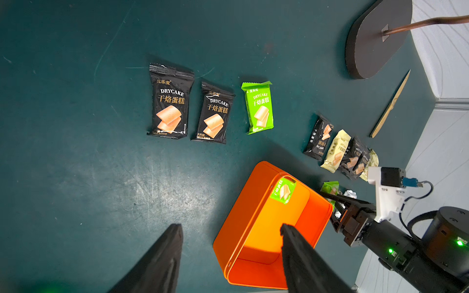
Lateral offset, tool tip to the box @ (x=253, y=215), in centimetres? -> My estimate is 3.2 cm right.
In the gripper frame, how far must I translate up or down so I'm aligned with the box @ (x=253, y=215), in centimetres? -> It's 11.6 cm down in the gripper's frame.
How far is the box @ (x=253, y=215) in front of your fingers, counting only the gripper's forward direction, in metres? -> 0.112 m forward.
